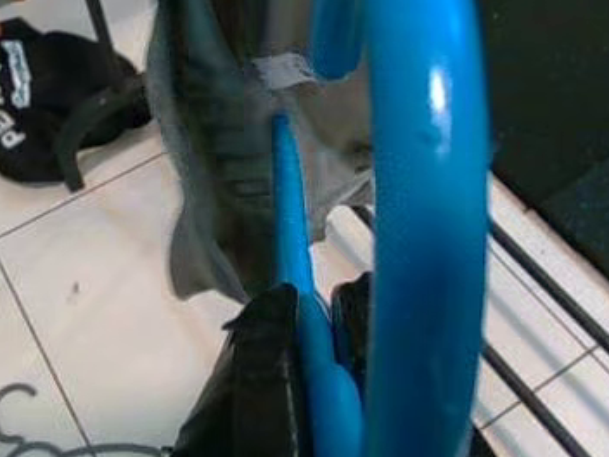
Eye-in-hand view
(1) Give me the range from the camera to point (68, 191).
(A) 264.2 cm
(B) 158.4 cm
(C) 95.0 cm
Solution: C
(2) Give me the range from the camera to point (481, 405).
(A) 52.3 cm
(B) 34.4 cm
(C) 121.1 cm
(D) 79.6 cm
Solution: D
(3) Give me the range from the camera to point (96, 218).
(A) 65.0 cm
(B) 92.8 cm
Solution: B
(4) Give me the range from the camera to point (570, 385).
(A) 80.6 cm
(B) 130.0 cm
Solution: A
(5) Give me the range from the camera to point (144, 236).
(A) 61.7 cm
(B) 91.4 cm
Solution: B
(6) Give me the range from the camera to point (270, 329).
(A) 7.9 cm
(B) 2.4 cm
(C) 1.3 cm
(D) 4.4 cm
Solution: A
